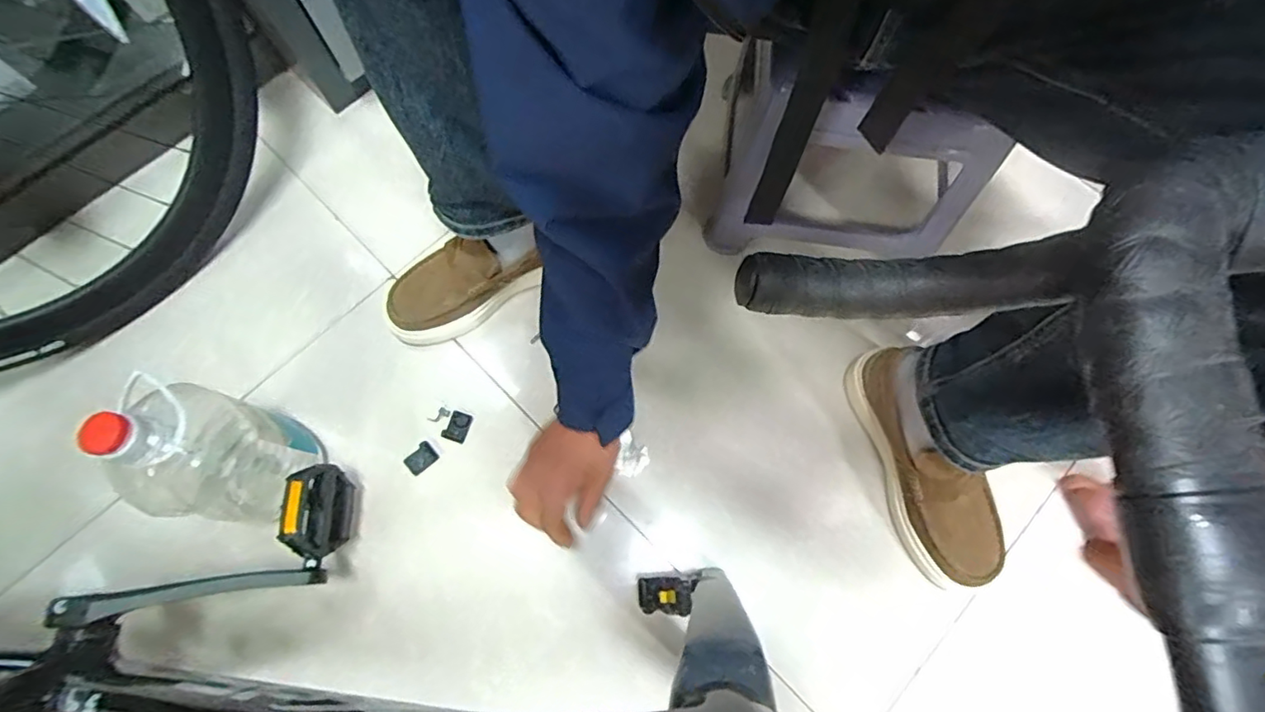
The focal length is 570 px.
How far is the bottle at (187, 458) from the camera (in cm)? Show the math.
Opposite edges: (79, 425), (284, 489)
Real size ≈ 21.4 cm
Apparent size = sqrt((284 - 79)^2 + (489 - 425)^2) = 215 px
Distance = focal length * real size / apparent size = 570 * 21.4 / 215 = 56.7 cm
